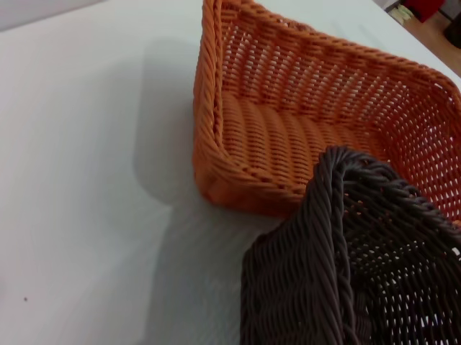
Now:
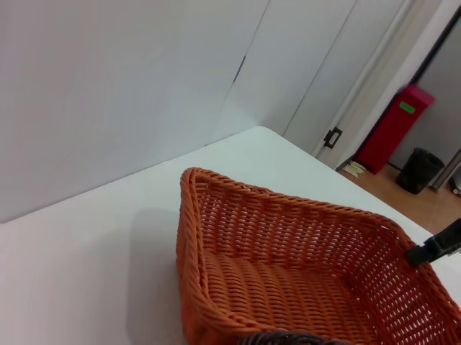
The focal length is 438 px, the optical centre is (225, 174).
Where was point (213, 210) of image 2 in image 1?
[240, 46]
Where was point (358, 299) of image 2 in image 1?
[389, 161]
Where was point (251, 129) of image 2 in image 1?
out of view
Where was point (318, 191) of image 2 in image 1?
[364, 35]
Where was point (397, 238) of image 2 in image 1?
[450, 99]
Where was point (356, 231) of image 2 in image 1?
[403, 87]
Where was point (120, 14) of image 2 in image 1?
out of view
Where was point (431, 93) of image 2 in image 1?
out of view
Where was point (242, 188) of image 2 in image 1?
[278, 22]
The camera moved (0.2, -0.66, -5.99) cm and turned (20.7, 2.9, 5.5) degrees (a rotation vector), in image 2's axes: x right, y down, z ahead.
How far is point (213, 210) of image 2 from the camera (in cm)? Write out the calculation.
Match in image 1: (240, 46)
Lens distortion: small
Without the rotation = (240, 46) rotated by (-20.7, -2.9, -5.5) degrees = (213, 208)
Parallax in y = 208 - 210 = -2 px, too small to triangulate
Estimated depth ~ 48.5 cm
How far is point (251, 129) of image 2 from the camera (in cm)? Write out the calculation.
Match in image 1: out of view, so can't triangulate
Estimated depth ~ 90.0 cm
